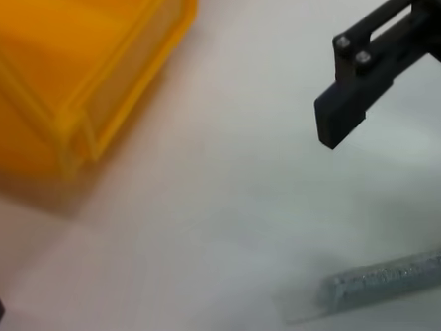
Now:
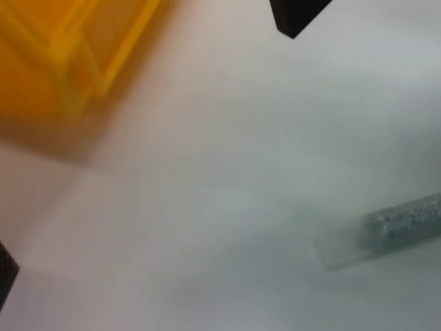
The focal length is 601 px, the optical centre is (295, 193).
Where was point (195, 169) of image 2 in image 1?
[173, 227]
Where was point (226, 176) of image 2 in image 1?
[201, 235]
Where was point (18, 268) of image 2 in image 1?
[4, 310]
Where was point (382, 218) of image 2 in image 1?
[338, 281]
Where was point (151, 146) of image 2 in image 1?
[135, 205]
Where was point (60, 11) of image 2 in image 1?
[60, 78]
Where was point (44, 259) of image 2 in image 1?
[30, 304]
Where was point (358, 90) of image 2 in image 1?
[323, 164]
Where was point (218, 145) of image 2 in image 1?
[195, 207]
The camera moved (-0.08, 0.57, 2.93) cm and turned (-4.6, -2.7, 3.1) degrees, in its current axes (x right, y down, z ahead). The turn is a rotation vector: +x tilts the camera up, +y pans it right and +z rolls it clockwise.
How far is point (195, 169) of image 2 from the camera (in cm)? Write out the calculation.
In image 1: (173, 227)
Lens distortion: small
Without the rotation = (173, 227) rotated by (4.6, 2.7, -3.1) degrees = (203, 184)
Shift in y = 184 − 169 = 15 px
Pixels from centre = 184 − 193 = -9 px
Depth = (focal length × move down − pixels from centre × move ahead) ÷ shift = (601 × 0.57 − (-9) × 2.93) ÷ 15 = (342.57 − (-26.37)) ÷ 15 = 368.94 ÷ 15 = 24.6 cm
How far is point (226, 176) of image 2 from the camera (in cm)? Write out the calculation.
In image 1: (201, 235)
Lens distortion: small
Without the rotation = (201, 235) rotated by (4.6, 2.7, -3.1) degrees = (231, 191)
Shift in y = 191 − 176 = 15 px
Pixels from centre = 191 − 193 = -2 px
Depth = (focal length × move down − pixels from centre × move ahead) ÷ shift = (601 × 0.57 − (-2) × 2.93) ÷ 15 = (342.57 − (-5.86)) ÷ 15 = 348.43 ÷ 15 = 23.2 cm
